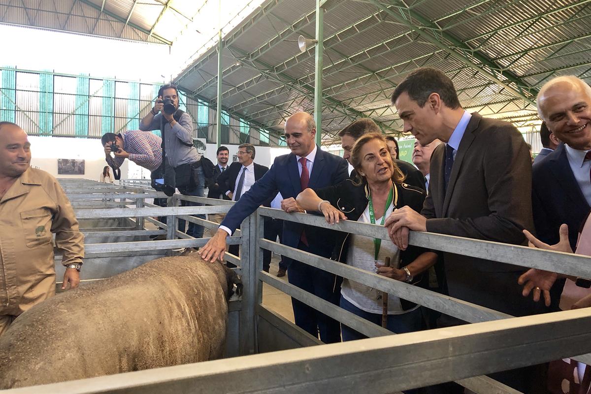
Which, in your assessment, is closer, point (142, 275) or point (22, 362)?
point (22, 362)

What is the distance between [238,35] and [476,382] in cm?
1815

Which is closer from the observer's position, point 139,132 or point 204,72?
point 139,132

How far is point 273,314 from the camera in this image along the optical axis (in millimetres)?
2748

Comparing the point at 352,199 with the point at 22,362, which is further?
the point at 352,199

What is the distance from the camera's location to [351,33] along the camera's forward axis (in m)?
14.6

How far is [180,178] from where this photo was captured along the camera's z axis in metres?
4.57

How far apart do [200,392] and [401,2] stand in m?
13.5

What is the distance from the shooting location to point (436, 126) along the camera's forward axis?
1.84m

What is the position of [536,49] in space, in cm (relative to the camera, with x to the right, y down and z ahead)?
(736, -451, 1237)

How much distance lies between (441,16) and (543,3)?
2.86 metres

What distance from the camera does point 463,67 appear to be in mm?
14547

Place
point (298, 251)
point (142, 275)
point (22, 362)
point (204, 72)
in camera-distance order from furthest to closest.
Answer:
point (204, 72) → point (298, 251) → point (142, 275) → point (22, 362)

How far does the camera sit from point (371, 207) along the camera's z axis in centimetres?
235

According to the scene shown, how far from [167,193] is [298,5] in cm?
1160

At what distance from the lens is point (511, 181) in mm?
1556

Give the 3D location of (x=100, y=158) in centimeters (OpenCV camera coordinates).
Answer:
(-1125, -221, 2334)

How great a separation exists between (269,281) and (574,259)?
2019 mm

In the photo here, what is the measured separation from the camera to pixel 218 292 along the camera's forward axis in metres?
2.58

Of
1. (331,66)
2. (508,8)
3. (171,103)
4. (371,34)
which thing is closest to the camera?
(171,103)

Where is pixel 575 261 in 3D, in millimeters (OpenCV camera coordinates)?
(762, 176, 1098)

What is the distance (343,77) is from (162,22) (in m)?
11.4

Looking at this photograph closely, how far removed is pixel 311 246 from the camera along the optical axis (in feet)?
9.16
